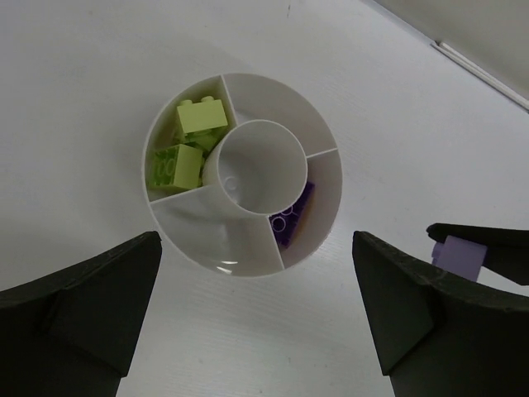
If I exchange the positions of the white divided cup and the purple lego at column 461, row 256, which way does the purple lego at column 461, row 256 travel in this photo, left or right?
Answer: left
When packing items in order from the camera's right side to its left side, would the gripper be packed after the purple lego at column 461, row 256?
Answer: yes
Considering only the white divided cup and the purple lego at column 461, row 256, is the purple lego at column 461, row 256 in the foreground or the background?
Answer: the foreground
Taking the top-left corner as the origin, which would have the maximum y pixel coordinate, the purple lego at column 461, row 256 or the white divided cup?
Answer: the purple lego
